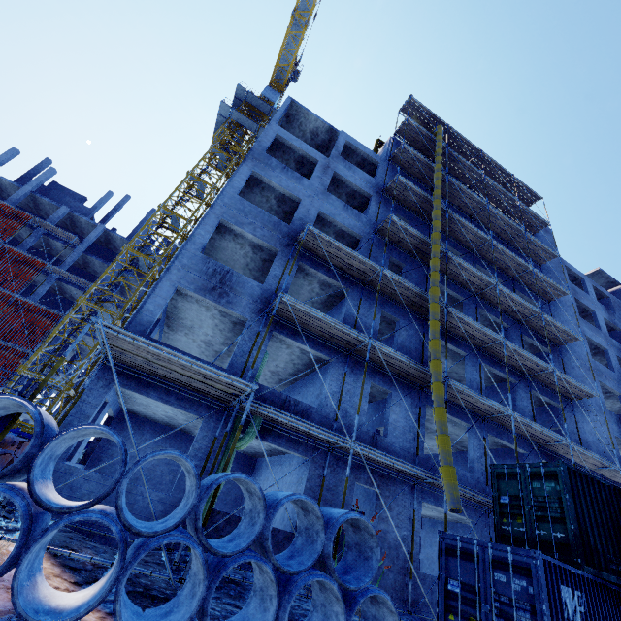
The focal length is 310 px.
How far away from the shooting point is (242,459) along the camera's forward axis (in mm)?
17375

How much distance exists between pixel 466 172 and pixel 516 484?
22.0m

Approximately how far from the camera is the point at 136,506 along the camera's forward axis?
8.41 metres

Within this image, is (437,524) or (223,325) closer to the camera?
(223,325)

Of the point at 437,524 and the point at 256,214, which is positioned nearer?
the point at 256,214

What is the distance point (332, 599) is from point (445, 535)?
4.41m

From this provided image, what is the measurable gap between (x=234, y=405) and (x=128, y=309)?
96.5ft

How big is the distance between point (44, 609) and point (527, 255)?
1290 inches

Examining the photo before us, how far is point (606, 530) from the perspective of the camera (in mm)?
8742

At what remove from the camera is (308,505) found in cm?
618

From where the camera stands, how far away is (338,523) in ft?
19.7

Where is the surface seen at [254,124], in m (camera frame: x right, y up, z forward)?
(-6.00, 19.97, 33.38)

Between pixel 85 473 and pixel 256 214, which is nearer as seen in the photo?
pixel 85 473

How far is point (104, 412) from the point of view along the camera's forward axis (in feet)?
40.6

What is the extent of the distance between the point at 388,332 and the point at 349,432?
310 inches

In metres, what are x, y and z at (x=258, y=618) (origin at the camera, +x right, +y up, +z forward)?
(-0.86, -5.13, 5.17)

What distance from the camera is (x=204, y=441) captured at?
9.79 meters

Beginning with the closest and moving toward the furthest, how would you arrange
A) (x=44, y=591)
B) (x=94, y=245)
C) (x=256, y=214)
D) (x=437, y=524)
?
(x=44, y=591)
(x=256, y=214)
(x=437, y=524)
(x=94, y=245)

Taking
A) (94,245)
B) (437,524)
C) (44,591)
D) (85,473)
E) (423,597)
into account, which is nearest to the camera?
(44,591)

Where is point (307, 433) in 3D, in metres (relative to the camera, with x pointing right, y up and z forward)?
(-0.12, -4.21, 10.65)

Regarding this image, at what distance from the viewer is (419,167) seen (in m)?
22.4

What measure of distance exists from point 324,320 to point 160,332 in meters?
9.19

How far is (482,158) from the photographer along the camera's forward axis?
26812 mm
